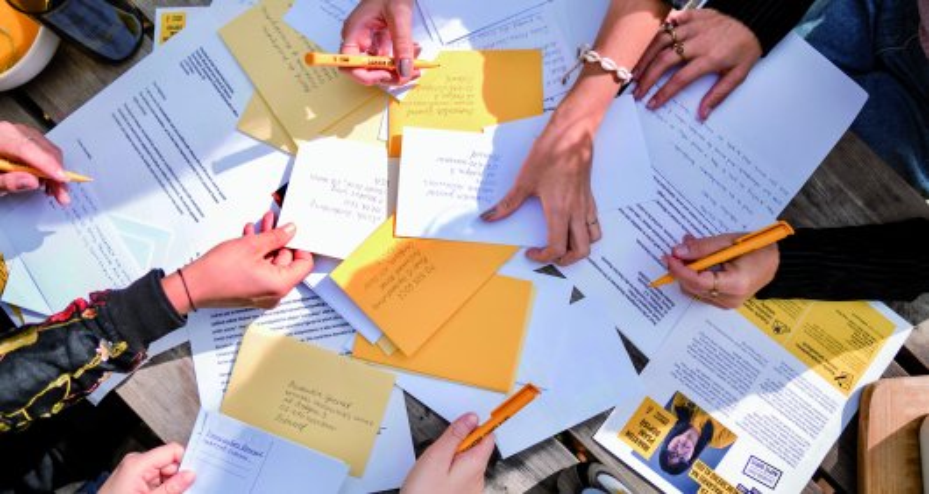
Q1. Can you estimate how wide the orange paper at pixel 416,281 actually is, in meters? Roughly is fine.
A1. Roughly 0.16m.

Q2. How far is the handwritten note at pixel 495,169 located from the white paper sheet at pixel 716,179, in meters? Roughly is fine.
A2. Somewhere around 0.20m.

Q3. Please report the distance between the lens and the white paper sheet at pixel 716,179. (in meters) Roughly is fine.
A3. About 0.76m.

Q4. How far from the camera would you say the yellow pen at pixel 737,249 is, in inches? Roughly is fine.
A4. The yellow pen at pixel 737,249 sits about 28in away.

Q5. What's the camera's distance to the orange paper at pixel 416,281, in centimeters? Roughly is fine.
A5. Around 74cm.

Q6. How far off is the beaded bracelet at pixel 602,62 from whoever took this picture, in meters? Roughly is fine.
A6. Roughly 0.75m from the viewpoint.

